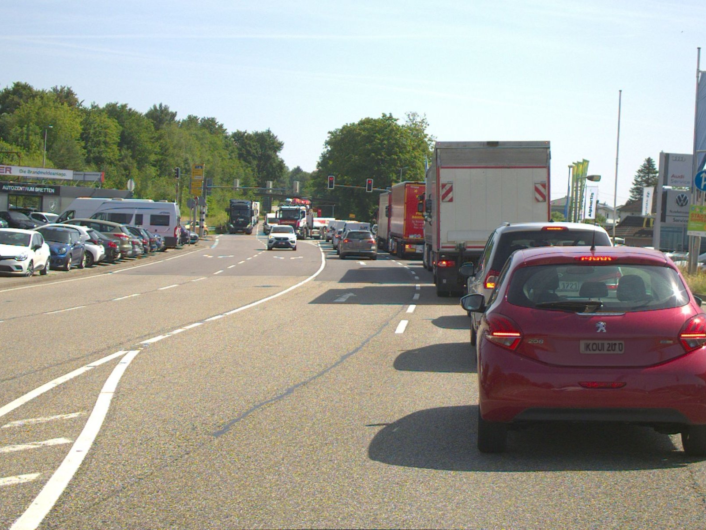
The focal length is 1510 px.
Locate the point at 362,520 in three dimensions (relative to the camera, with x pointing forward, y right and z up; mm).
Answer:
(8296, 49, -1392)

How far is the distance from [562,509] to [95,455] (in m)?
3.53

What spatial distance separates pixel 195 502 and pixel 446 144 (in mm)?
26182

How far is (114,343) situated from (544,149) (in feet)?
52.4

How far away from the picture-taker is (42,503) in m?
8.67

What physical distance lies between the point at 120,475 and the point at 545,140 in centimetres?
2556

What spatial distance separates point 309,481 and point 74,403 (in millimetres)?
4697

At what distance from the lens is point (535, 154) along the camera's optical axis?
3433cm

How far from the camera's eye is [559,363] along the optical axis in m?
10.3

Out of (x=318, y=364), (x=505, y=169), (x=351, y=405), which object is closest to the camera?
(x=351, y=405)

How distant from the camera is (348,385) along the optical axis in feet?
51.4

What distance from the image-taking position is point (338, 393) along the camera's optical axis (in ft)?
49.0

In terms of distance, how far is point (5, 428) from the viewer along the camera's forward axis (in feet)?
39.5

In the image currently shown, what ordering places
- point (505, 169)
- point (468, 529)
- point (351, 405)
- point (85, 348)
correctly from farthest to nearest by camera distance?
point (505, 169)
point (85, 348)
point (351, 405)
point (468, 529)

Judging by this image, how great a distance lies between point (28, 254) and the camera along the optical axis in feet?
149

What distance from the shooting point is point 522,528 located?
26.5 feet

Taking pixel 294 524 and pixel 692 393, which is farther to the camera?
pixel 692 393

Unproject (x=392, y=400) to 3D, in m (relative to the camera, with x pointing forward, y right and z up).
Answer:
(14.30, 0.37, -1.27)

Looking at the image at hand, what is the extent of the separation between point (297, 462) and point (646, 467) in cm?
235

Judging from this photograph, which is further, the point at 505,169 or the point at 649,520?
the point at 505,169

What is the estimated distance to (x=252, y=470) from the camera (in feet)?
32.9

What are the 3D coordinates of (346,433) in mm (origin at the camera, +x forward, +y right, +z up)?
(11952, -51, -1323)

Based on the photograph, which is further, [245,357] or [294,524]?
[245,357]
